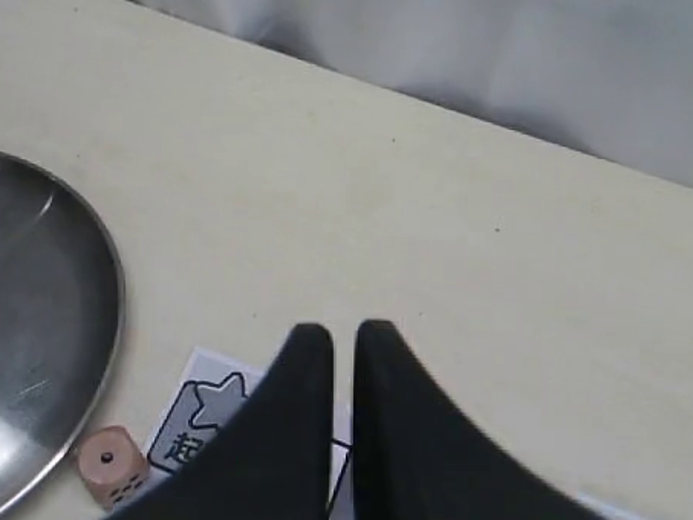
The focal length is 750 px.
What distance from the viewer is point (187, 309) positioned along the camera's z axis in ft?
1.489

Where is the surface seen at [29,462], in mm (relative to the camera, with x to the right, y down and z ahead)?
(-164, 104, 397)

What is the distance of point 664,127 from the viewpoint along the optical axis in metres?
0.503

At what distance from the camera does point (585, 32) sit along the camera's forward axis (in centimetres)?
46.2

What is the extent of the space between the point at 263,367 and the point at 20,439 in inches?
5.27

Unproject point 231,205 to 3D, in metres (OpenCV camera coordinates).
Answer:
(-0.076, -0.036, 0.495)

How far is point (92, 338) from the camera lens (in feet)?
1.423

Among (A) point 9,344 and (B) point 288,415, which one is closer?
(B) point 288,415

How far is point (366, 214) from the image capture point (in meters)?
0.500

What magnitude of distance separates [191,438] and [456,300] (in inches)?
6.99

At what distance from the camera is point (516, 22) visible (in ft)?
1.555

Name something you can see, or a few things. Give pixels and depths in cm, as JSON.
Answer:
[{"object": "die", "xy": [109, 464], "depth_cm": 37.6}]

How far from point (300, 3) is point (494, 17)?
141 mm

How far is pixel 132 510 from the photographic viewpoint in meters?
0.066

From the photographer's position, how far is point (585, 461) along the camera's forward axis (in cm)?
43.0

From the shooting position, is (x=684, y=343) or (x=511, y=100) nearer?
(x=684, y=343)

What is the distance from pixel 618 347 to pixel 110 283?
1.004 ft
